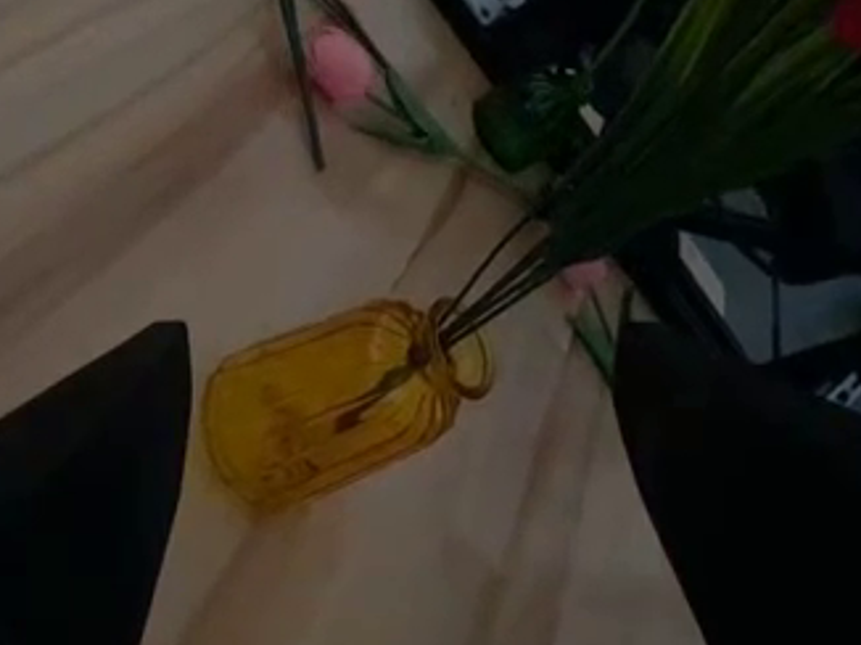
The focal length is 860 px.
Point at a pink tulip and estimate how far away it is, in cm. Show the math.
Location: (342, 64)
Endpoints: (312, 40), (368, 96)
Size in the image = √((368 - 312)² + (96 - 40)²) = 79 px
True size ≈ 4.9 cm
Distance from the camera = focal length × true size / size in the image = 860 × 4.9 / 79 = 53.3 cm
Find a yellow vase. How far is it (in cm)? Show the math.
Location: (336, 395)
Endpoints: (317, 323), (375, 468)
Size in the image = √((375 - 317)² + (468 - 323)²) = 156 px
True size ≈ 5.6 cm
Distance from the camera = focal length × true size / size in the image = 860 × 5.6 / 156 = 30.9 cm
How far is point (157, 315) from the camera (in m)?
0.349
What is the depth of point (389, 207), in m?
0.506
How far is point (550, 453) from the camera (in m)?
0.517
